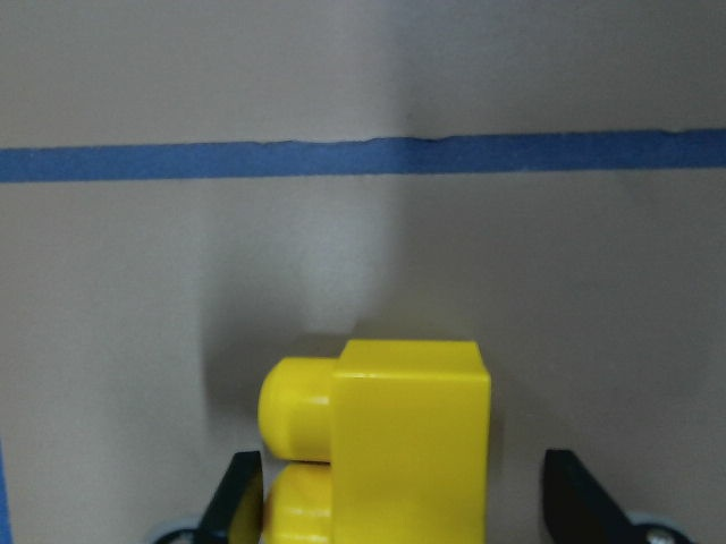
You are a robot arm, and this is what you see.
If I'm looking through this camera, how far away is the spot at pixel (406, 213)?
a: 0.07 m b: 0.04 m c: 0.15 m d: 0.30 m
c: 0.15 m
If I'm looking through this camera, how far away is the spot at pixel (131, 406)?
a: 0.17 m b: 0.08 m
a: 0.17 m
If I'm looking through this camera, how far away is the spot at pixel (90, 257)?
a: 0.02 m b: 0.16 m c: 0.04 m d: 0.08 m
b: 0.16 m
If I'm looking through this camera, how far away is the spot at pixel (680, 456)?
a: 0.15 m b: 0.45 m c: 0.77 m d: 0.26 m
a: 0.15 m
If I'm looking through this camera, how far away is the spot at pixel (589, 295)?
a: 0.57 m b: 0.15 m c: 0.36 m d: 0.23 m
b: 0.15 m
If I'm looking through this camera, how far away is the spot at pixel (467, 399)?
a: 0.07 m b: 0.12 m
b: 0.12 m
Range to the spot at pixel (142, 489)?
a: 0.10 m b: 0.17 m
b: 0.17 m
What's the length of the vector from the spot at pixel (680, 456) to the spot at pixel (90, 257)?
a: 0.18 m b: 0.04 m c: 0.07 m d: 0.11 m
a: 0.18 m
